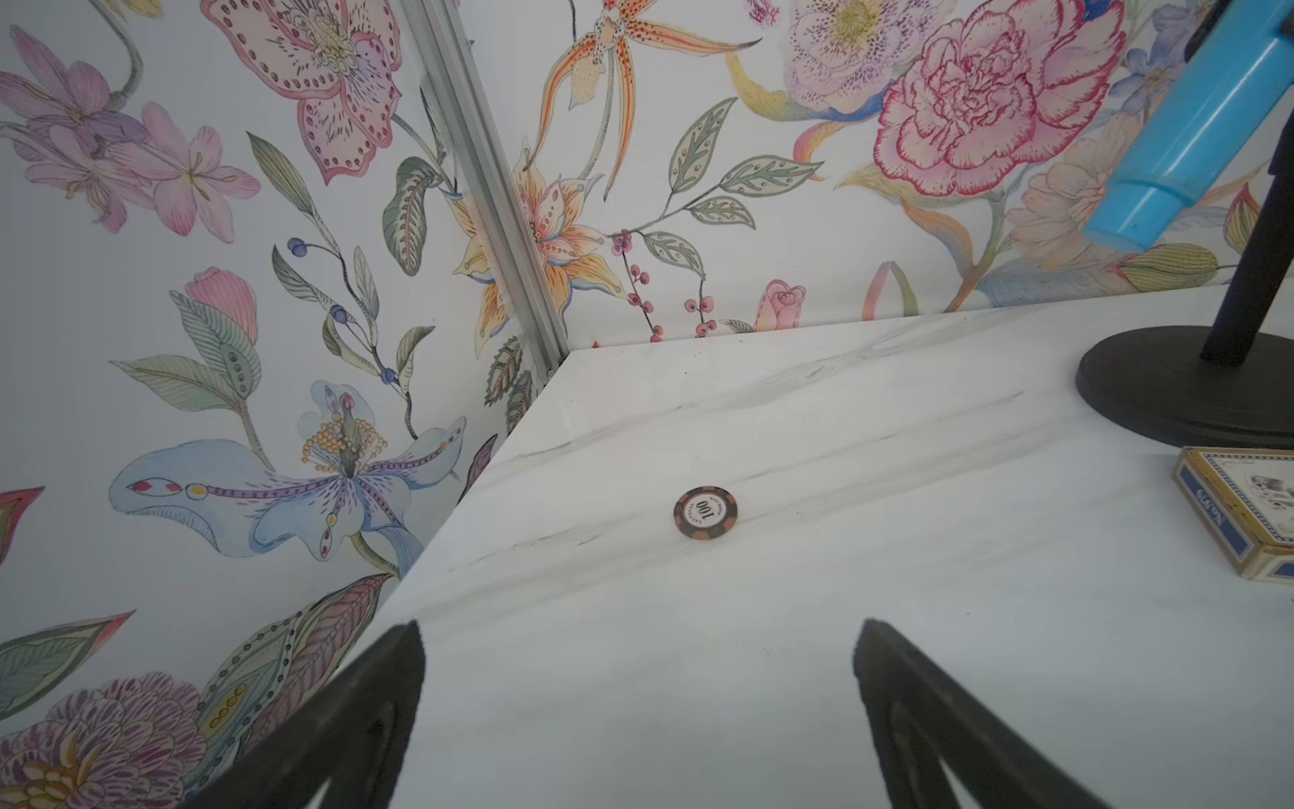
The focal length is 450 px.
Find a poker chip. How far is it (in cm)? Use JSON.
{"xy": [707, 507], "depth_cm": 29.3}
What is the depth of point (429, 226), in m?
0.450
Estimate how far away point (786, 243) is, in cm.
45.4
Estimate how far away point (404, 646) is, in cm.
9.1
